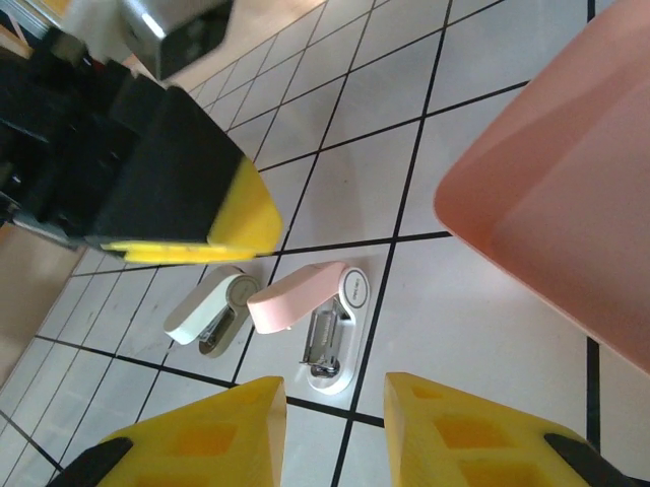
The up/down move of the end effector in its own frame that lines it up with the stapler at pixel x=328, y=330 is 0.060 m down.
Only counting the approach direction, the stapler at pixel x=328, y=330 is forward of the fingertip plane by 0.101 m.
